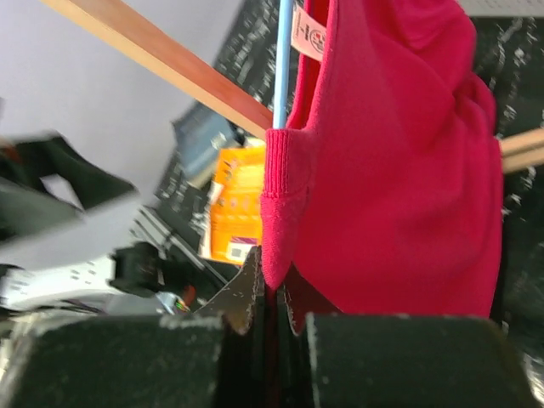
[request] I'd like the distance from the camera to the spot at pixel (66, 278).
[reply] 562mm.
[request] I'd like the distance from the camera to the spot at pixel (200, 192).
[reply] 728mm.
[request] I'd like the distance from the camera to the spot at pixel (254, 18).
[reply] 774mm.
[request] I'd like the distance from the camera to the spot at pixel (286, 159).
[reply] 93mm.
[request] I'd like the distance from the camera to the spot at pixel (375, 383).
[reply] 30mm.
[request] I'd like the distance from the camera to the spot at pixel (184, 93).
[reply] 840mm.
